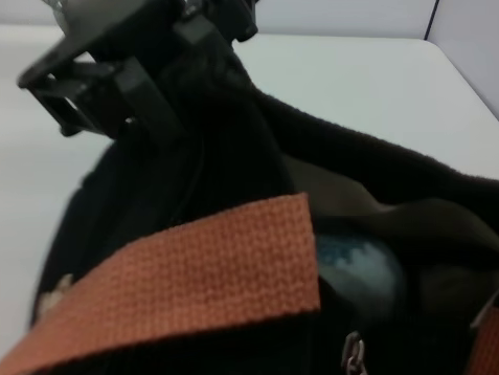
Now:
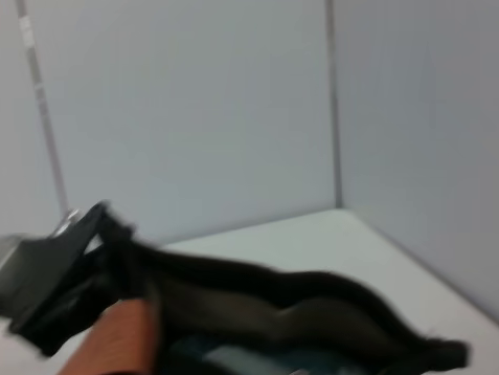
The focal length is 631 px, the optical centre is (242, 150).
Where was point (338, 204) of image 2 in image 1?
[426, 35]
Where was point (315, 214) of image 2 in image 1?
[399, 39]
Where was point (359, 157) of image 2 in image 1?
out of view
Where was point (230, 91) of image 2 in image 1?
out of view
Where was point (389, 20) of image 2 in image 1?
out of view
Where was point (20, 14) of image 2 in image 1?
out of view
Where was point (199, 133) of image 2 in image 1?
out of view
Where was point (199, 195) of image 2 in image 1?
out of view
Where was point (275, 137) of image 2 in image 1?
out of view
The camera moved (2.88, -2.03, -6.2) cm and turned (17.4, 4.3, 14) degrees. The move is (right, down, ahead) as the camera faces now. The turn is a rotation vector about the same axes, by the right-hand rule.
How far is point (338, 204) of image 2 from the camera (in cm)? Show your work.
Same point in image 1: (426, 35)
Lens distortion: small
With the camera's turn undone = (426, 35) rotated by (-17.4, -4.3, -14) degrees = (364, 193)
Disparity in x = 364 − 338 = 26 px
Pixels from centre = 364 − 242 = 122 px
Depth = (focal length × move right − pixels from centre × move ahead) / disparity = (631 × 2.88 − 122 × (-6.2)) / 26 = (1817.28 − (-756.4)) / 26 = 2573.68 / 26 = 99.0 cm
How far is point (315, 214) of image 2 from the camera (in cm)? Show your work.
Same point in image 1: (399, 39)
Lens distortion: small
With the camera's turn undone = (399, 39) rotated by (-17.4, -4.3, -14) degrees = (340, 203)
Disparity in x = 340 − 315 = 25 px
Pixels from centre = 340 − 242 = 98 px
Depth = (focal length × move right − pixels from centre × move ahead) / disparity = (631 × 2.88 − 98 × (-6.2)) / 25 = (1817.28 − (-607.6)) / 25 = 2424.88 / 25 = 97.0 cm
